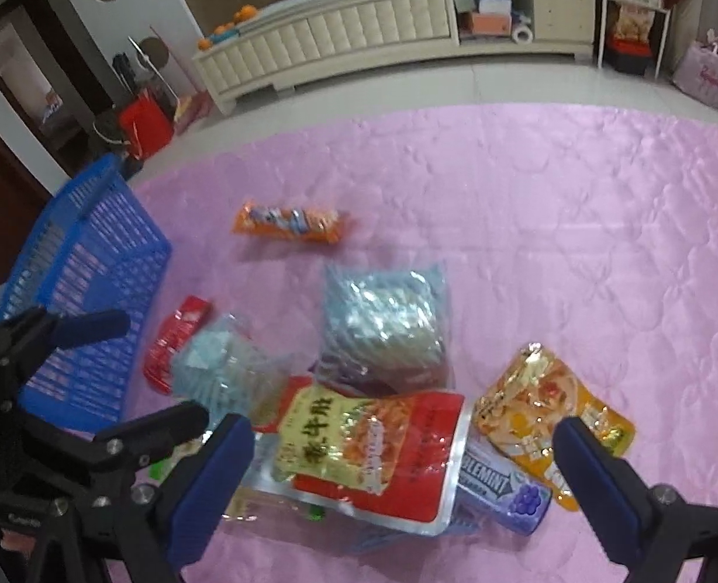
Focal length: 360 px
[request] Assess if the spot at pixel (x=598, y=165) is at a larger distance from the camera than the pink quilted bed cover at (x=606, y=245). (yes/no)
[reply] Yes.
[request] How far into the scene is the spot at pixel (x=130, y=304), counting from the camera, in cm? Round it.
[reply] Somewhere near 29 cm.
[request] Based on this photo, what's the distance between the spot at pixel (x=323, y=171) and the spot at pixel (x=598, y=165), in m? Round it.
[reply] I get 0.25 m.
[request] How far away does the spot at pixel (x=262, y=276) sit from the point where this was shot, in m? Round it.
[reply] Approximately 0.28 m.
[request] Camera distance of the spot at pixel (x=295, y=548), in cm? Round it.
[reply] It's roughly 17 cm from the lens.
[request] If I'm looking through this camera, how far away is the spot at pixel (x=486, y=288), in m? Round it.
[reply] 0.22 m or so.
